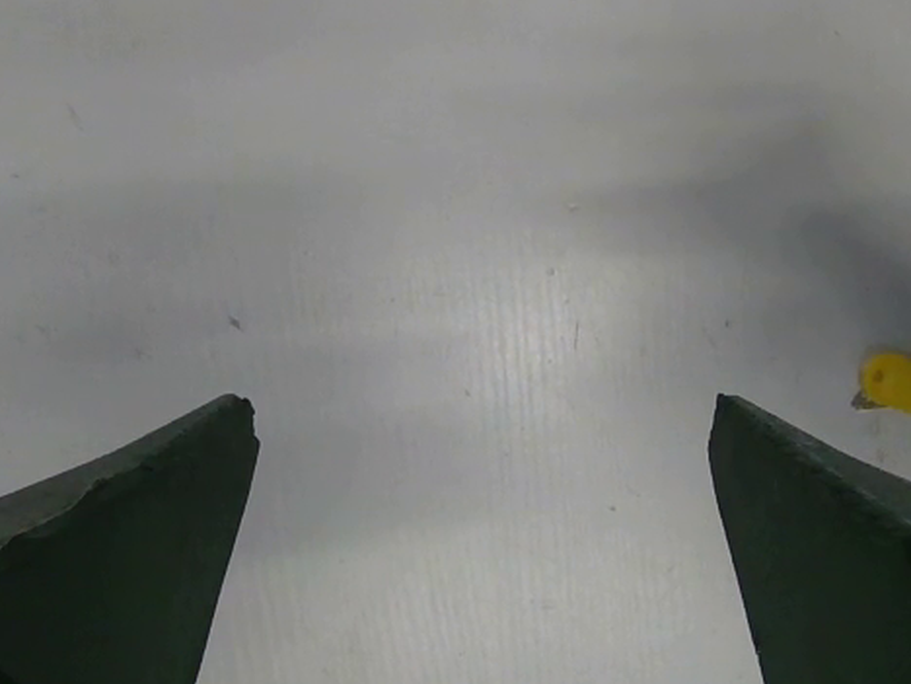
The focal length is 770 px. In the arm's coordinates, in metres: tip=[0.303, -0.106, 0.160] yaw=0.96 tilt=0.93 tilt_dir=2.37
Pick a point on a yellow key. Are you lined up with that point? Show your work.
Yellow key: pixel (896, 380)
Where the gripper would land if lowered vertically: (408, 376)
Offset right in the image ≈ 0.207 m
Offset up in the image ≈ -0.003 m
Image right, in the arm's axes = (cos(yaw), sin(yaw)) = (cos(0.96), sin(0.96)) = (0.574, 0.819)
Image up, in the arm's axes = (-sin(yaw), cos(yaw)) = (-0.819, 0.574)
Move = offset right · image right + offset up · image up = 0.207 · (0.574, 0.819) + (-0.003) · (-0.819, 0.574) = (0.121, 0.168) m
Goal = tip + move = (0.303, -0.106) + (0.121, 0.168) = (0.424, 0.062) m
Length of the move = √(0.121² + 0.168²) = 0.207 m
Lined up (within 0.02 m)? 0.207 ≥ 0.02, so no
